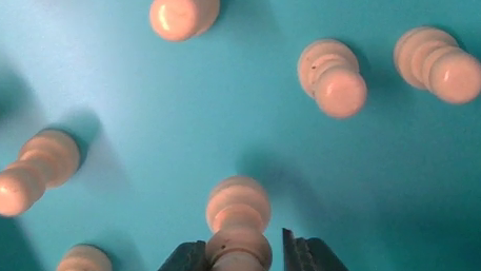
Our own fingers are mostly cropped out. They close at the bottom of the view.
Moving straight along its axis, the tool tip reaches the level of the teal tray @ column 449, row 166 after 3.9 centimeters.
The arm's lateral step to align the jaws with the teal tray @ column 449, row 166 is 5.6 centimeters right.
